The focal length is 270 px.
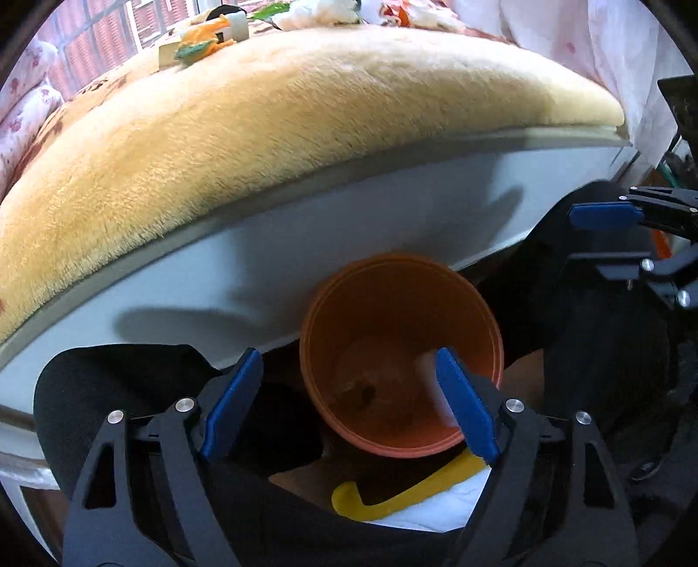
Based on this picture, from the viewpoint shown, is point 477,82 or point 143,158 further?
point 477,82

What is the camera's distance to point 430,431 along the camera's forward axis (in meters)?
0.287

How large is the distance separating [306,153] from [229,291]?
0.184m

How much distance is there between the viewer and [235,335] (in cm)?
34.5

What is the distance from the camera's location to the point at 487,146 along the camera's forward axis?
0.184 meters

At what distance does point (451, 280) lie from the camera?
33.0 cm

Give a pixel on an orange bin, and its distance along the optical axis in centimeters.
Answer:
(436, 279), 34.4 centimeters

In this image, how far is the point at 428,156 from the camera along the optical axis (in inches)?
6.64

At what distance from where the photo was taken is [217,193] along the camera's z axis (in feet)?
0.359

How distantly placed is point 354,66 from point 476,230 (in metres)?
0.360

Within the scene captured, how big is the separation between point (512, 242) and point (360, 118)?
592 millimetres

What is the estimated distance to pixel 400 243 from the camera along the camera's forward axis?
12.85 inches

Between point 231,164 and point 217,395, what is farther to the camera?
point 231,164

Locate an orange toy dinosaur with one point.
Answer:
[200,41]

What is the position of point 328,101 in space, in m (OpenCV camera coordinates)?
(-0.011, -0.084, 0.103)

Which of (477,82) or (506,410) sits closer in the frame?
(506,410)

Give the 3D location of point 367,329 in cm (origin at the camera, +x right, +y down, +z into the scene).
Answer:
(2.6, 7.7, 43.5)

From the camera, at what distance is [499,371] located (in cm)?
27.8

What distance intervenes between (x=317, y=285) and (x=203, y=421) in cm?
26.7
